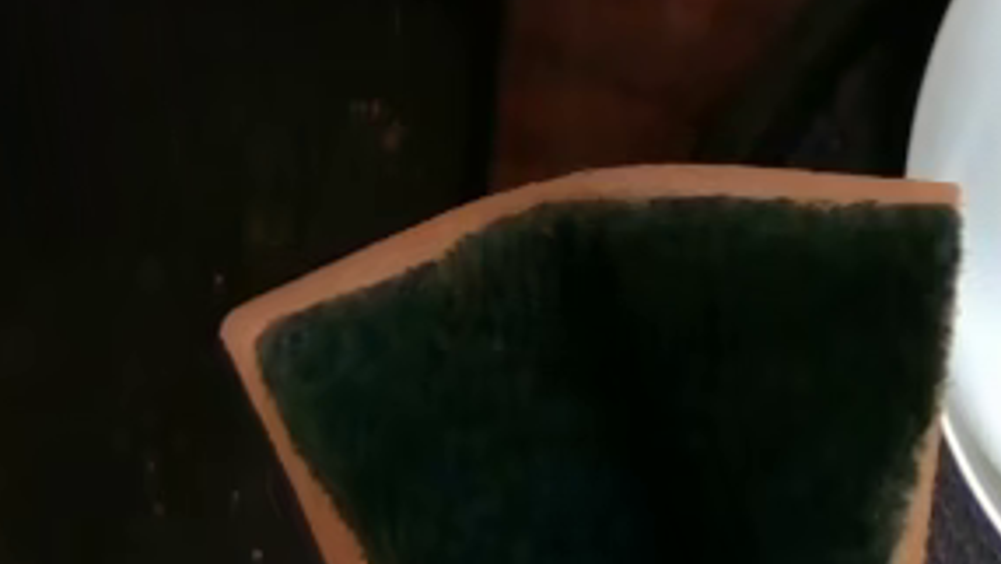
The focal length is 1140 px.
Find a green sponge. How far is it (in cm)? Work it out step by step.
Pixel: (610, 408)
Edges: (339, 507), (902, 526)
Size in the image = √((902 − 339)² + (526 − 507)²) = 563 px
True size ≈ 4.2 cm
Distance = focal length × true size / size in the image = 1140 × 4.2 / 563 = 8.5 cm
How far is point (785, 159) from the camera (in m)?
0.214
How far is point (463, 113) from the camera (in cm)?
21.3
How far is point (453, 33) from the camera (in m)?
0.212
